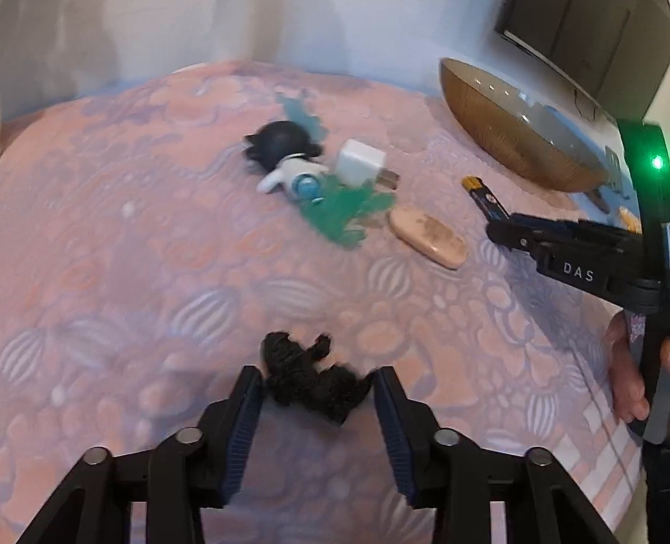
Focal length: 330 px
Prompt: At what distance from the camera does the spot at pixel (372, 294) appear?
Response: 16 cm

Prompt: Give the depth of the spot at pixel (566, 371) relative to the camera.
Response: 17 cm

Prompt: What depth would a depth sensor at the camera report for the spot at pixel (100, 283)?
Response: 13 cm

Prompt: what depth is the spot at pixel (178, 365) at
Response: 12 cm

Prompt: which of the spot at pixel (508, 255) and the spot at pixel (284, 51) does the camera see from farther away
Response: The spot at pixel (284, 51)

